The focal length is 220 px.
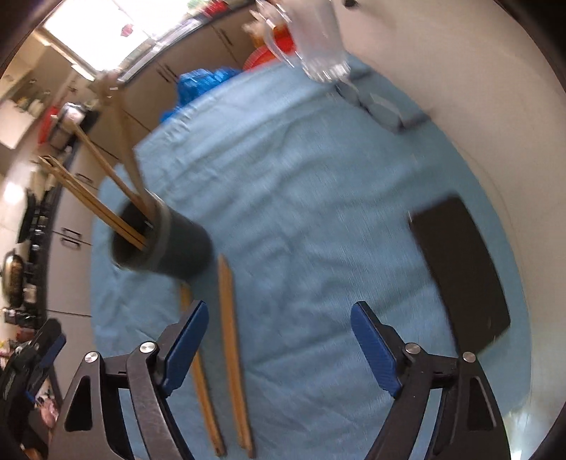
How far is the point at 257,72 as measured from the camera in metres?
0.347

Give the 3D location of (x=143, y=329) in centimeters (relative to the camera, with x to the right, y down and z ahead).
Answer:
(-20.5, 12.8, 26.5)

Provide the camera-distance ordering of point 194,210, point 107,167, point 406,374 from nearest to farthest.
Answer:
point 406,374 < point 107,167 < point 194,210

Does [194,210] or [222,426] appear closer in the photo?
[222,426]

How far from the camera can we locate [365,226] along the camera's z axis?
20.6 centimetres

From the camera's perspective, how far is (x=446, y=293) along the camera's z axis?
15.5cm

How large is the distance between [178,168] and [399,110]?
35.5cm

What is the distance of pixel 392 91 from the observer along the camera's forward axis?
0.235 m

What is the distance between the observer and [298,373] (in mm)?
188

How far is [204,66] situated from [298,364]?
1411 mm

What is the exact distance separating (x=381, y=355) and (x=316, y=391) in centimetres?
14.2

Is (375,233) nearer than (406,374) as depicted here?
No

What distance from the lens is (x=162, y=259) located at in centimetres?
18.7

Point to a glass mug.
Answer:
(315,52)

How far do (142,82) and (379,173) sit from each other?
1380mm

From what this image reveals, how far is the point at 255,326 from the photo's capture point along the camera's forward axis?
0.215 metres

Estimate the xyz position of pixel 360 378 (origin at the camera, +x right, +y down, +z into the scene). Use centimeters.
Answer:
(7.7, 12.7, 16.7)

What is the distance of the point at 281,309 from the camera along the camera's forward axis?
0.693 feet
